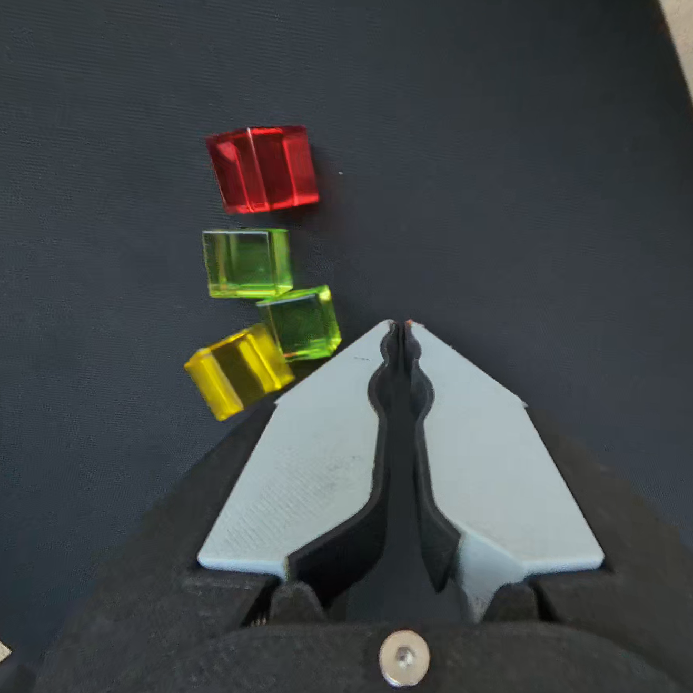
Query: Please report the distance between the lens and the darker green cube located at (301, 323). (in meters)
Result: 0.168 m
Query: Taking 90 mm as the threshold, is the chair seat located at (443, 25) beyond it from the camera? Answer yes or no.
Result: yes
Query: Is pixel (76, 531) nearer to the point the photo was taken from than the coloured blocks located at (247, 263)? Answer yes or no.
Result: no
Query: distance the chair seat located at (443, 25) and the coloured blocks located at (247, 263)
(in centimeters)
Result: 11.3 cm
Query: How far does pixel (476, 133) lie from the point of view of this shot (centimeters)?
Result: 16.4 cm
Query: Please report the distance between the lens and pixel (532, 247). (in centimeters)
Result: 17.1 cm
